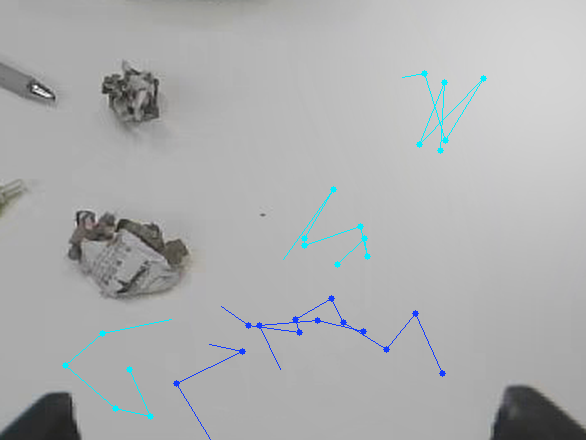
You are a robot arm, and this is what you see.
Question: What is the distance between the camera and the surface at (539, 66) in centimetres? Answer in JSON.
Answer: {"estimate_cm": 49.6}

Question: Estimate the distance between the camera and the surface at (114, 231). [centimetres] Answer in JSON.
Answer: {"estimate_cm": 38.8}

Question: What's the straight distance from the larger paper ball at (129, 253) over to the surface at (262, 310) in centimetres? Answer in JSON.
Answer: {"estimate_cm": 6.8}

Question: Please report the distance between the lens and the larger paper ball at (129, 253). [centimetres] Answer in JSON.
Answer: {"estimate_cm": 38.4}

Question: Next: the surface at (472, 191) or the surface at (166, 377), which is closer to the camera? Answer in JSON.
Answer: {"estimate": "surface at (166, 377)"}

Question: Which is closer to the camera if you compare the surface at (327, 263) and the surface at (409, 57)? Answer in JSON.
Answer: {"estimate": "surface at (327, 263)"}

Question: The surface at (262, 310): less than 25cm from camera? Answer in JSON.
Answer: {"estimate": false}

